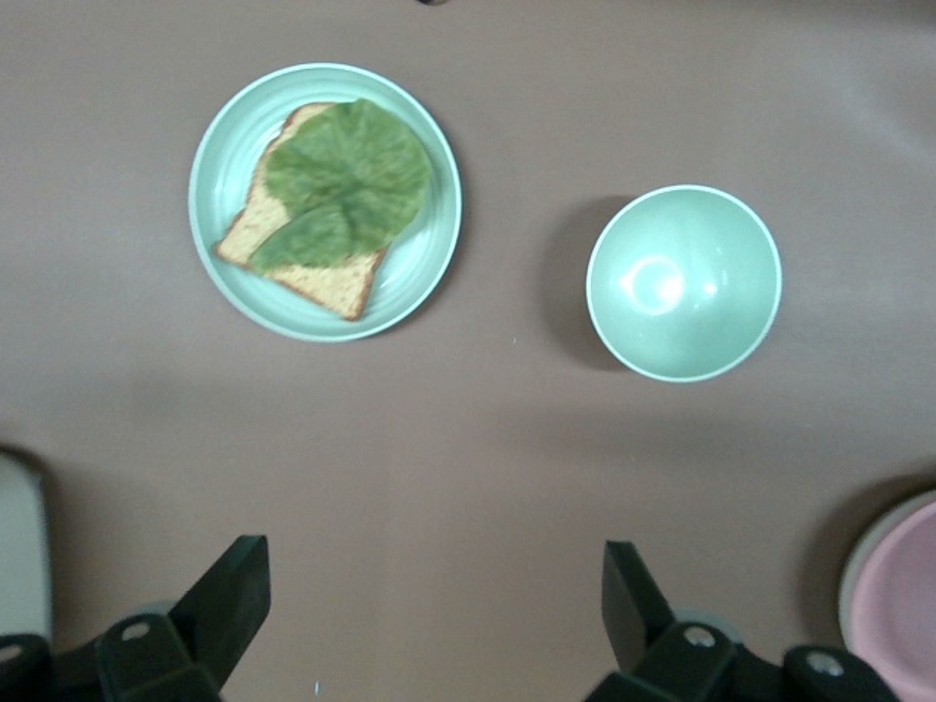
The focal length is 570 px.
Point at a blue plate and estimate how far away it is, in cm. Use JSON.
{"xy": [249, 123], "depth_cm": 41.8}
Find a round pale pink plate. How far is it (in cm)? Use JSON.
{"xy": [888, 581], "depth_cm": 44.2}
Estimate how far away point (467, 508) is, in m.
0.46
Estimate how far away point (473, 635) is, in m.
0.47
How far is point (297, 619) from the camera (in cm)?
47.4
